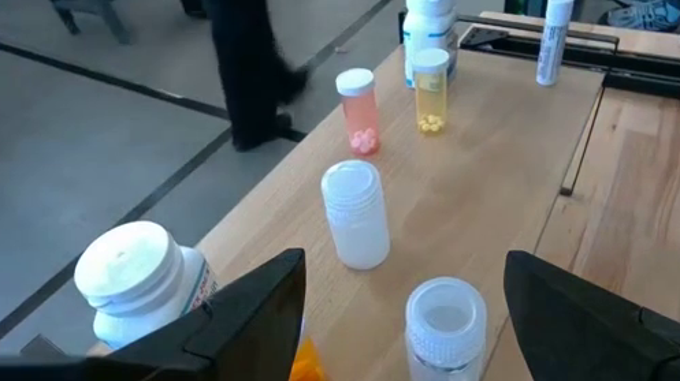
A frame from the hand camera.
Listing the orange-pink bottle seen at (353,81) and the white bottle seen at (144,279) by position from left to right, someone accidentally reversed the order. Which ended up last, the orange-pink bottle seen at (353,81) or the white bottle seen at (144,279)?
the white bottle
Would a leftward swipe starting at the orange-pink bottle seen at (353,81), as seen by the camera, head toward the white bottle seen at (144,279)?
yes
